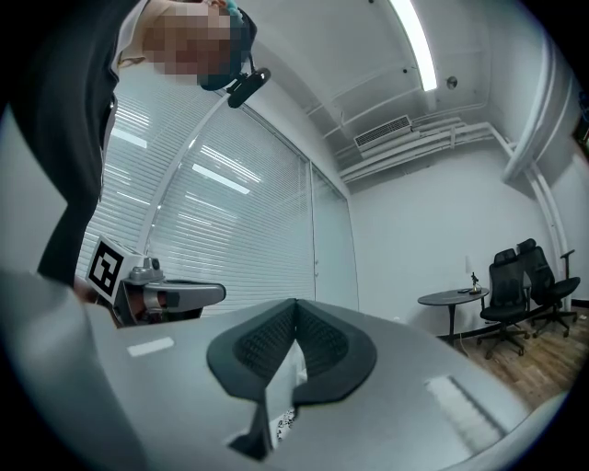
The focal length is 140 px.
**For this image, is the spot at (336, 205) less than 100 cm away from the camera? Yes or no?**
No.

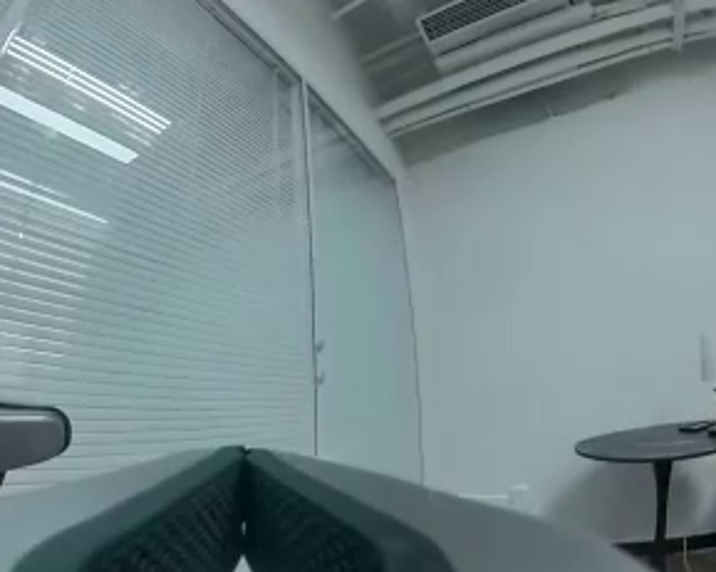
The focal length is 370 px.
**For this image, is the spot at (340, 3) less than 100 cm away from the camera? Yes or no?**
No.

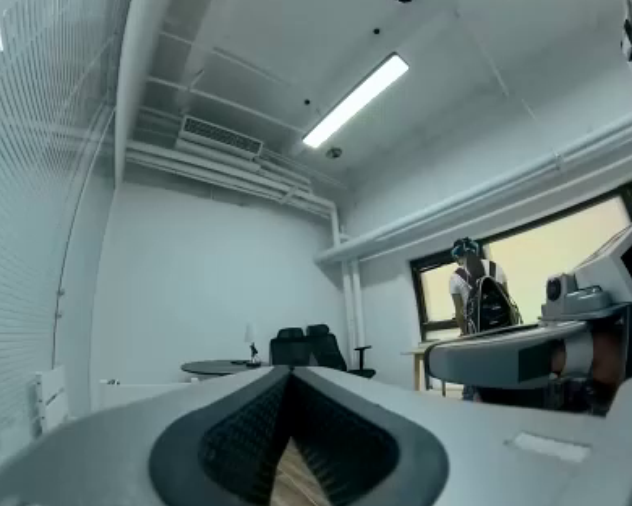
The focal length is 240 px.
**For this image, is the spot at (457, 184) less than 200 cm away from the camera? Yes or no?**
No.

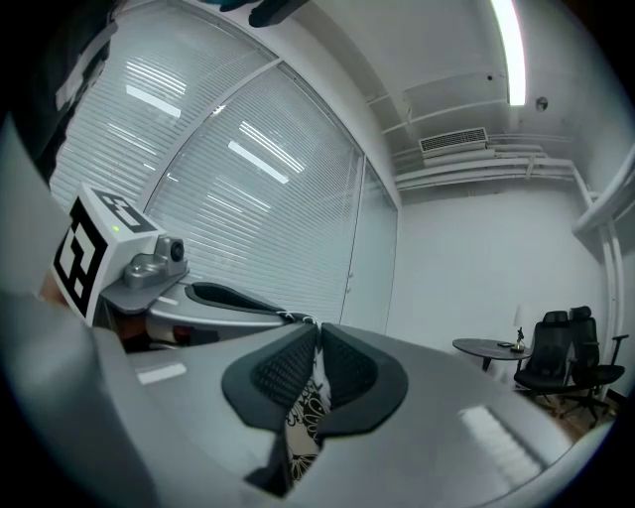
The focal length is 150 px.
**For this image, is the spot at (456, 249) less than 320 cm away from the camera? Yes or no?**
Yes.

